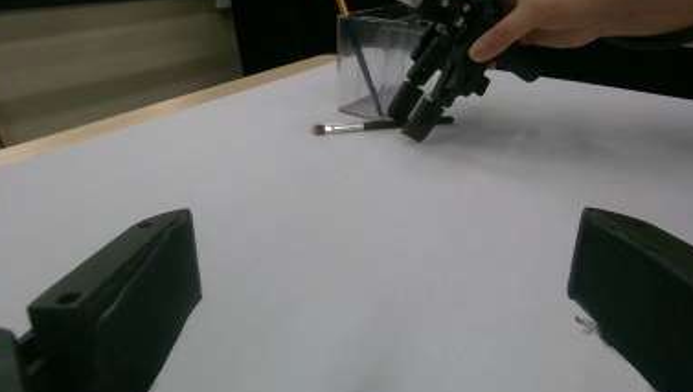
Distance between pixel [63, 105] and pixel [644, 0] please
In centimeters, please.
Straight-line distance, pixel [63, 105] to pixel [644, 0]: 157.1 centimetres.
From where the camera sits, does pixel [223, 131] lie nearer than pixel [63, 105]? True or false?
true
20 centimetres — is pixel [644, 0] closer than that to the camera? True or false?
false
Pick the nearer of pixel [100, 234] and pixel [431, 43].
Of pixel [431, 43] and pixel [100, 234], the one nearer the lens is pixel [100, 234].
